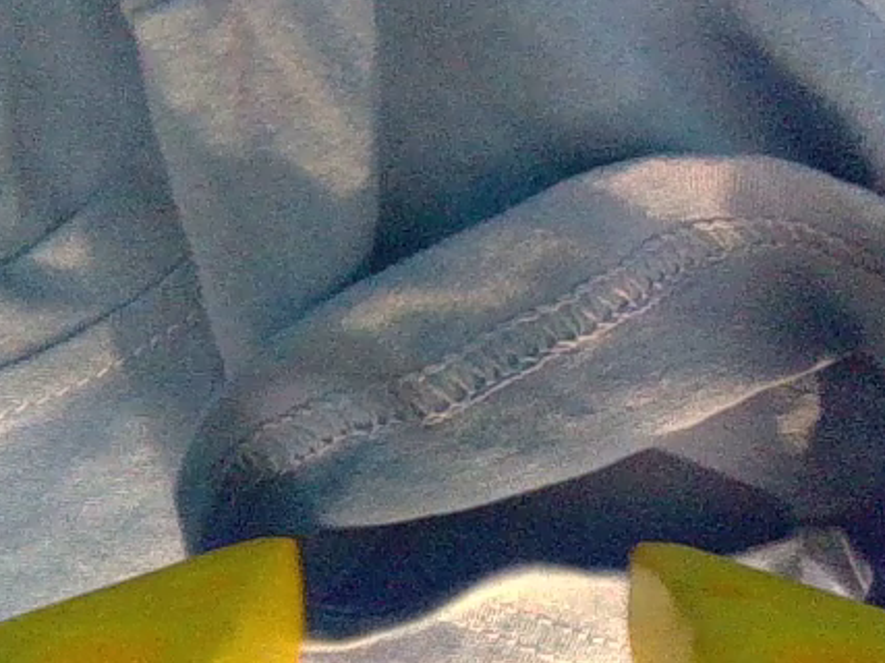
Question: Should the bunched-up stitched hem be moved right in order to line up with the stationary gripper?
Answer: No.

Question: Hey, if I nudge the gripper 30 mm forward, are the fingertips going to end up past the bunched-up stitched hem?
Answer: Yes.

